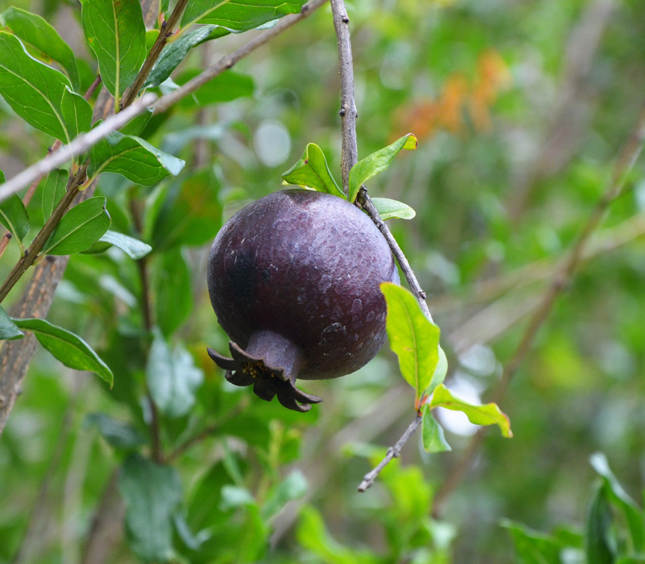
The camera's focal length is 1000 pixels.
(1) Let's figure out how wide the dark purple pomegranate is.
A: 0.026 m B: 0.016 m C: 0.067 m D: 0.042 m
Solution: C
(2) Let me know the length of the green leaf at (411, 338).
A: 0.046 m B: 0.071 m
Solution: A
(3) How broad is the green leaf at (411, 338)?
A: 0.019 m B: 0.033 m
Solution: A
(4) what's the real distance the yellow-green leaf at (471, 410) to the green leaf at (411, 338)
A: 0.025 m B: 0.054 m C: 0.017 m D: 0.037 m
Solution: D
